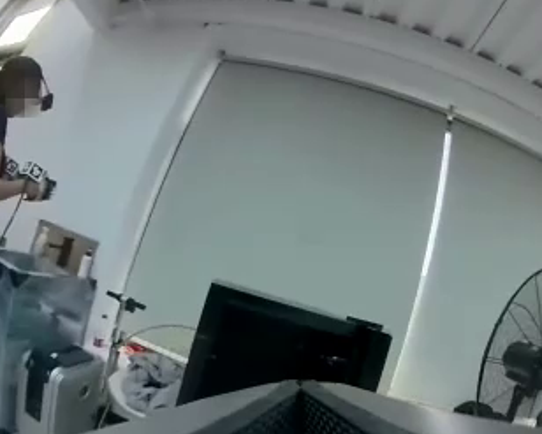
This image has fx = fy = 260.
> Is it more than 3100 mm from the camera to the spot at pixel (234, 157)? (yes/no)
No
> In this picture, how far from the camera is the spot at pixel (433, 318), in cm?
131 cm
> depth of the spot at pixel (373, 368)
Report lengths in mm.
487 mm
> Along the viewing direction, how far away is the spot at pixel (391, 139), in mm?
1617 mm
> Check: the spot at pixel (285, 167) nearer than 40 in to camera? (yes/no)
No
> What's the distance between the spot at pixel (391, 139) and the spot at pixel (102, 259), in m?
1.90 m
